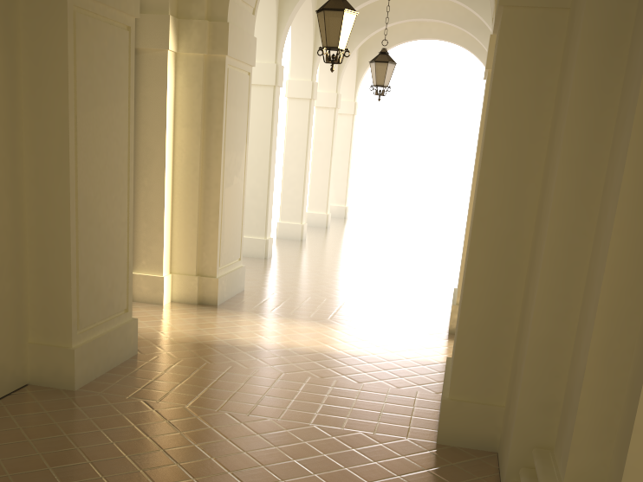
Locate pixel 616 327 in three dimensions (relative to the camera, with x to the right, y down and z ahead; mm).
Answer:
(1763, 520, 4583)

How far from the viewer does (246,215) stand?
662 inches

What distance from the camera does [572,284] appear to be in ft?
17.5

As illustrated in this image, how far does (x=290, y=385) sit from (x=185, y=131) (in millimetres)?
4889

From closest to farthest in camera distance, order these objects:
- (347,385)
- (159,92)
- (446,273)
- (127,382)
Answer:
(127,382) < (347,385) < (159,92) < (446,273)

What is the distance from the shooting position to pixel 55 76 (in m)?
6.93

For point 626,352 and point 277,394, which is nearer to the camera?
point 626,352

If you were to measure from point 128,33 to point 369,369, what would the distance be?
4411 mm

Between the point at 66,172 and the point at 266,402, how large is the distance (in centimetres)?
284

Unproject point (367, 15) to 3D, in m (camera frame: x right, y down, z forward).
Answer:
(1.31, -6.41, 23.53)

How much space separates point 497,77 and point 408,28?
21652 millimetres

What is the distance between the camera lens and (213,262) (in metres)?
11.6

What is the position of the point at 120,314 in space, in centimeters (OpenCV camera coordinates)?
(-222, 80, 831)

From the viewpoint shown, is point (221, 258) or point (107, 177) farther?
point (221, 258)

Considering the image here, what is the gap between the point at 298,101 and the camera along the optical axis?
20.2m

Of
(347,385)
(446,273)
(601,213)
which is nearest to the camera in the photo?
(601,213)

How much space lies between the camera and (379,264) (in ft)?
56.9

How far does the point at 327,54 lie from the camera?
30.6ft

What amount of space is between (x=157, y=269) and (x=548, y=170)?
6887 mm

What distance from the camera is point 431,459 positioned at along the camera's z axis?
623cm

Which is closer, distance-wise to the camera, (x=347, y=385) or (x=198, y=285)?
(x=347, y=385)

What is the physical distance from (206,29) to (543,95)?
6.16 m

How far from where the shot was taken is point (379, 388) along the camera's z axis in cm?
807
